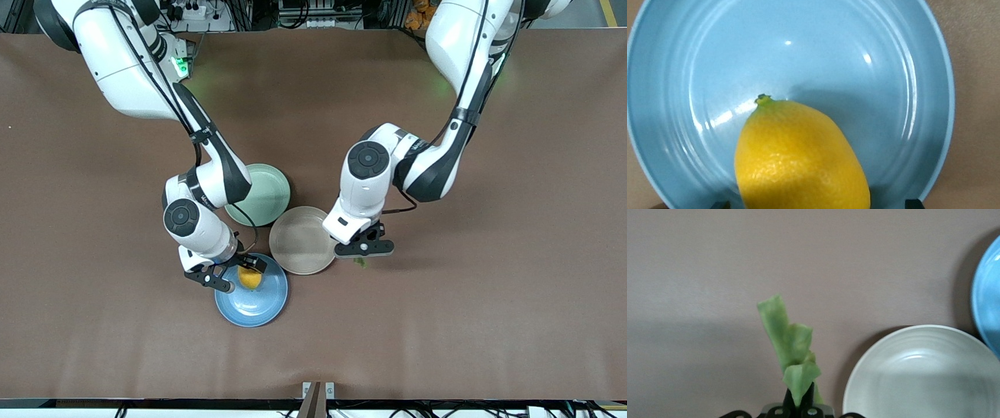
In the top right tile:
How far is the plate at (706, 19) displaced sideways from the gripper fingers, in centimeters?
7.3 cm to the left

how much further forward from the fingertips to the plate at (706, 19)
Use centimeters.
3.7 cm

